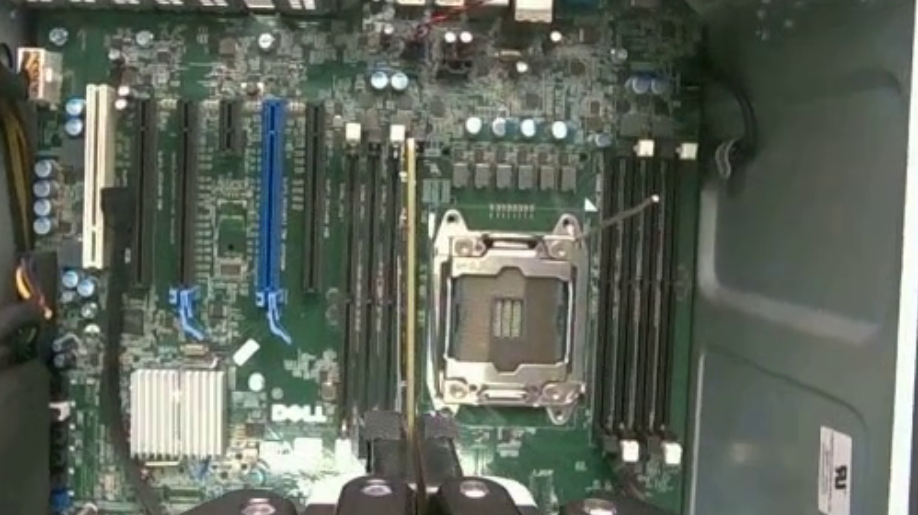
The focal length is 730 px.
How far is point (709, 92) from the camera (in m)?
0.34
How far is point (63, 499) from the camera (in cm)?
35.3
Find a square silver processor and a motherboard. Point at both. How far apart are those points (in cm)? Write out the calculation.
Square silver processor: pixel (508, 300), depth ≈ 35.1 cm
Motherboard: pixel (447, 258), depth ≈ 35.1 cm
Offset across the image ≈ 3.6 cm
Depth offset = 35.1 − 35.1 = 0.0 cm
Straight-line distance = √(offset across the image² + depth offset²) = √(3.6² + 0.0²) = 3.6 cm
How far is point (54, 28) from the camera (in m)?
0.35
